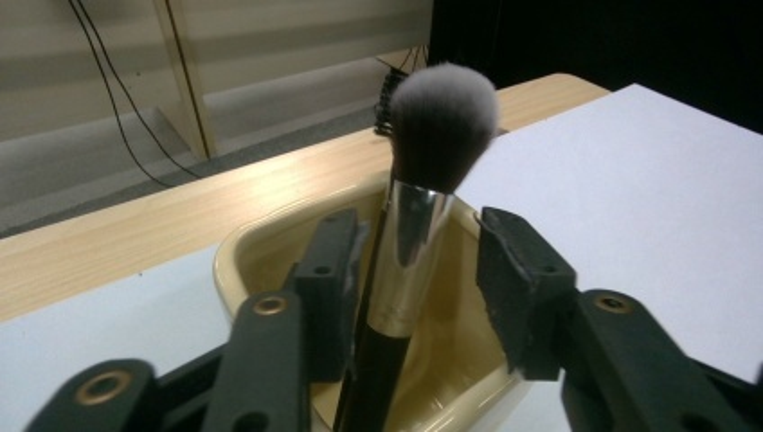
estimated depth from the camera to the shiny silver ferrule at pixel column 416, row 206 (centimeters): 9.9
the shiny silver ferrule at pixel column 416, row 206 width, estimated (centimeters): 1.5
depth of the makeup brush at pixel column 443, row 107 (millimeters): 111
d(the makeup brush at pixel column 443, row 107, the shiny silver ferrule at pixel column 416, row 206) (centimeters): 3.2
